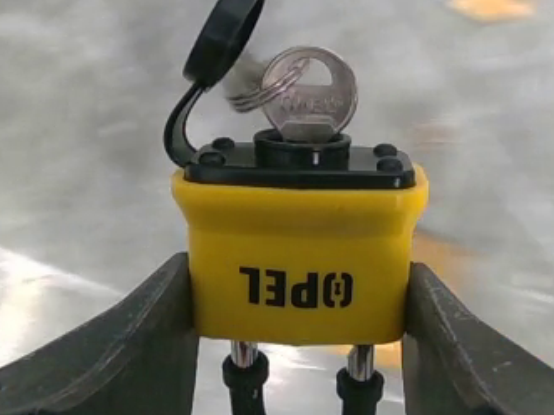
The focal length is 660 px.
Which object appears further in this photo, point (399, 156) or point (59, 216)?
point (59, 216)

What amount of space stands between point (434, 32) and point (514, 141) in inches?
2.79

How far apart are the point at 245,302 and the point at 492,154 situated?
9.38 inches

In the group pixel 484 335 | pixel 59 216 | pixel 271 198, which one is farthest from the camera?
pixel 59 216

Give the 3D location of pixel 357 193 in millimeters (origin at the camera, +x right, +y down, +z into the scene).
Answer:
(15, -3, 119)

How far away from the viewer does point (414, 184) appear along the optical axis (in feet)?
0.41

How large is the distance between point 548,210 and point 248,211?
265mm

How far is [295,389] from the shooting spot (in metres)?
0.32

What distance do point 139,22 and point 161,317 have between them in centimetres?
20.5

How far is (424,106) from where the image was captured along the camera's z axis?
0.32 metres

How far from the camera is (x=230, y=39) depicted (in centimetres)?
11.7

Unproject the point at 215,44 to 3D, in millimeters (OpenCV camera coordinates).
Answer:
(-11, -29, 117)

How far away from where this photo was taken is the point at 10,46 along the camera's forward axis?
276 millimetres

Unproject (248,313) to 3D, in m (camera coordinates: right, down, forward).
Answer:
(-0.005, 0.020, 0.128)

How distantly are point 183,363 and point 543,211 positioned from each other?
0.890 ft

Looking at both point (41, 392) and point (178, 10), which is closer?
point (41, 392)

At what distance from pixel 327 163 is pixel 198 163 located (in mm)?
24

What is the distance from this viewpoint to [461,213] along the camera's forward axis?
328 mm

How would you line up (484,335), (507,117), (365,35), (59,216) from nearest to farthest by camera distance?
1. (484,335)
2. (59,216)
3. (365,35)
4. (507,117)

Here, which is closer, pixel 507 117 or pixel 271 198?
pixel 271 198

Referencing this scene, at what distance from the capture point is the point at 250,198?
0.396 ft

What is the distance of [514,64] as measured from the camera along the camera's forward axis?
32.9 centimetres

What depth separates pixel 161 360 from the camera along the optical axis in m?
0.10
